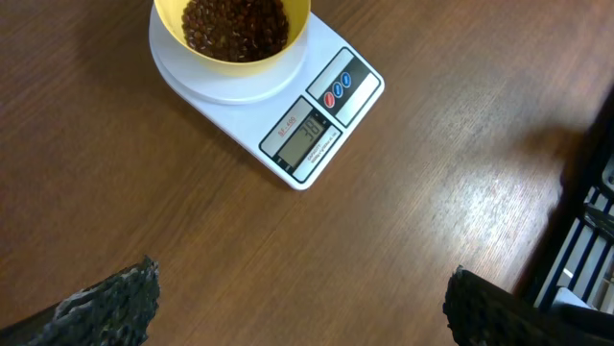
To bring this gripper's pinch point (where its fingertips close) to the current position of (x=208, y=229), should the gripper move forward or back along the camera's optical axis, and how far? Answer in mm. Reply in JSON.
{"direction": "forward", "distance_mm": 194}

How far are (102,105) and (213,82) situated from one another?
111 mm

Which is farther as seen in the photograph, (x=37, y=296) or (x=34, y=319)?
(x=37, y=296)

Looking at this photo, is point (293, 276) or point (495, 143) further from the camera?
point (495, 143)

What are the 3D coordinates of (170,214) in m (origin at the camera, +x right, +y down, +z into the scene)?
(-0.126, 0.038, 0.285)

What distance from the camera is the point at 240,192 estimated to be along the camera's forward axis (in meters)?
0.300

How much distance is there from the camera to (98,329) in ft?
0.227

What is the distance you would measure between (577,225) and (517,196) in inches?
2.81

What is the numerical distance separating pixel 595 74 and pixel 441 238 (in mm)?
326

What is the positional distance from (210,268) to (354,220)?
146mm

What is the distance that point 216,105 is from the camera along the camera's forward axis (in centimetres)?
28.4

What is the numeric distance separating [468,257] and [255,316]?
0.232 m

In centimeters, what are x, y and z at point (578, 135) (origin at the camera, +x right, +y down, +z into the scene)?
(34.5, -4.9, 39.2)

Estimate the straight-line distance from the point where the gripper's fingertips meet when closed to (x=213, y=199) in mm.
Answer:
217

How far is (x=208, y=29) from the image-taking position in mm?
270

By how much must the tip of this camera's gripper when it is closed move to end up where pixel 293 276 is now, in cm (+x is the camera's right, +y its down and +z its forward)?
(-1.3, 6.4, 20.2)

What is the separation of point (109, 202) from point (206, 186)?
8.4 centimetres

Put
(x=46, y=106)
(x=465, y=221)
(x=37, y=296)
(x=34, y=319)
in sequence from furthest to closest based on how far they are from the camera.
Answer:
(x=465, y=221) → (x=46, y=106) → (x=37, y=296) → (x=34, y=319)

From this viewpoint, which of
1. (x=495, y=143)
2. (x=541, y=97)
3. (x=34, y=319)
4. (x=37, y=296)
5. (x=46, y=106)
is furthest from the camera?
(x=541, y=97)

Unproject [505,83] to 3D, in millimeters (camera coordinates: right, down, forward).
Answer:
(245, -112, 382)

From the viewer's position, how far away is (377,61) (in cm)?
35.2

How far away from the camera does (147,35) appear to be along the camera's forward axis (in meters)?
0.307

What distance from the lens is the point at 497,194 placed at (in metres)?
0.355

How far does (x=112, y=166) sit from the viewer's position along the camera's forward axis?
28.2 cm

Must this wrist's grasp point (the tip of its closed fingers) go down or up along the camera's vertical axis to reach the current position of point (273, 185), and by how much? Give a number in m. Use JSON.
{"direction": "up", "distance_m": 0.022}

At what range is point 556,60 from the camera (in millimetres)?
405

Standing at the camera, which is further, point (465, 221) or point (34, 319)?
point (465, 221)
